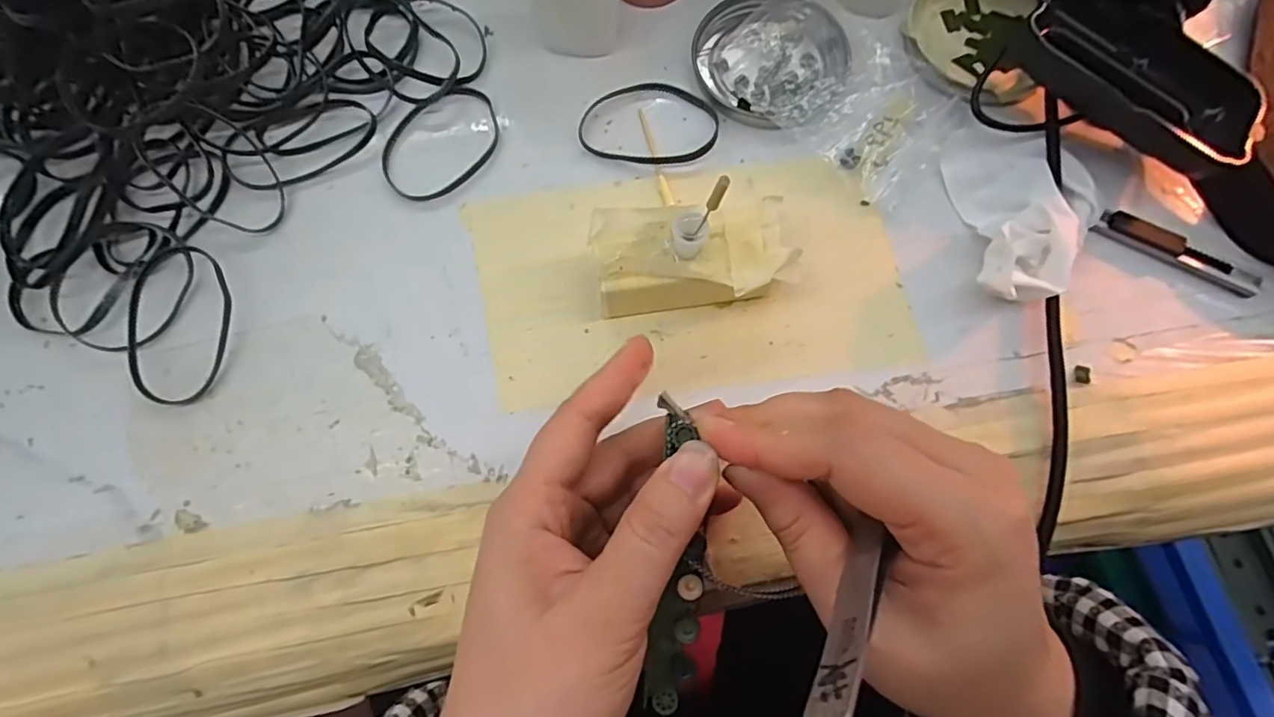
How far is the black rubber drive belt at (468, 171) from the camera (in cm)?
29.8
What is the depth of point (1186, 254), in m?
0.270
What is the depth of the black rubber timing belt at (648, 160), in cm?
30.0
